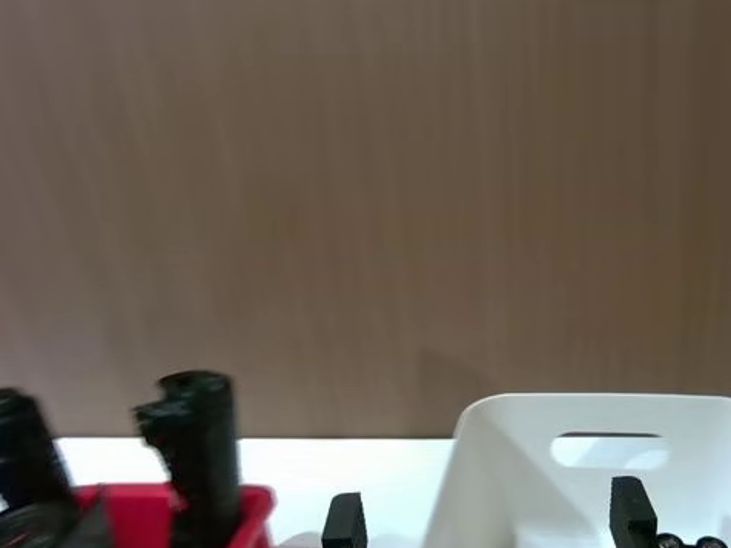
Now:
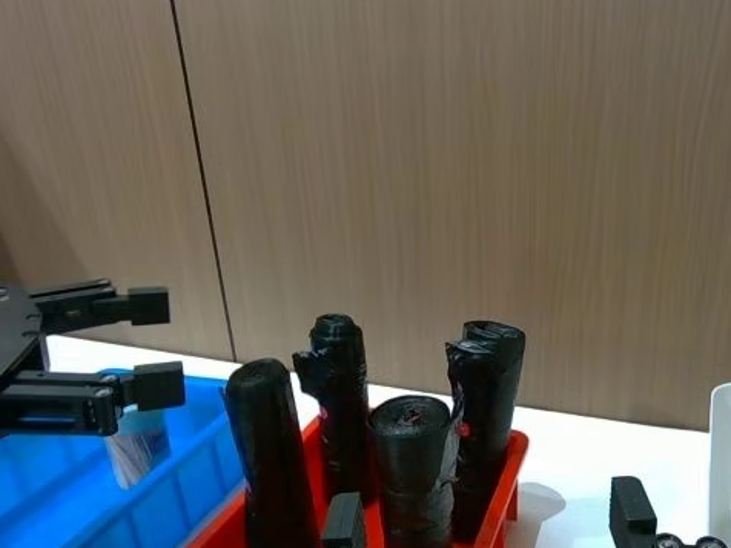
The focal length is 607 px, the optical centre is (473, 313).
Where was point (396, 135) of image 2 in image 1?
[106, 149]
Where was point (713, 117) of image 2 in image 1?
[449, 101]
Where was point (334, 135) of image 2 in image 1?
[31, 155]
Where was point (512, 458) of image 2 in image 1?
[248, 522]
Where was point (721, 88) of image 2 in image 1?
[450, 68]
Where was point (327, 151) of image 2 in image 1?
[28, 174]
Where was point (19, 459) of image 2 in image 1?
out of view
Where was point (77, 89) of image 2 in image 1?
out of view
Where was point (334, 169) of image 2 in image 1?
[41, 195]
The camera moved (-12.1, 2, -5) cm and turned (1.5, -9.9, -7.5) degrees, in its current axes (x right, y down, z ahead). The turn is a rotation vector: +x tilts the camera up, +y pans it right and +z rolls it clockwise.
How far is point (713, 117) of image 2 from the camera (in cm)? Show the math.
Same point in image 1: (449, 101)
Lens distortion: small
With the camera's turn undone = (449, 101) rotated by (-1.5, 9.9, 7.5) degrees = (581, 122)
Shift in x = 581 − 713 = -132 px
Pixels from centre = 581 − 473 = 108 px
Depth = (focal length × move right − pixels from centre × move ahead) / shift = (607 × (-12.1) − 108 × (-5)) / (-132) = (-7344.7 − (-540)) / (-132) = -6804.7 / (-132) = 51.6 cm
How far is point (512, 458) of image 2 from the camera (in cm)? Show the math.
Same point in image 1: (248, 522)
Lens distortion: small
With the camera's turn undone = (248, 522) rotated by (-1.5, 9.9, 7.5) degrees = (335, 506)
Shift in x = 335 − 512 = -177 px
Pixels from centre = 335 − 473 = -138 px
Depth = (focal length × move right − pixels from centre × move ahead) / shift = (607 × (-12.1) − (-138) × (-5)) / (-177) = (-7344.7 − 690) / (-177) = -8034.7 / (-177) = 45.4 cm
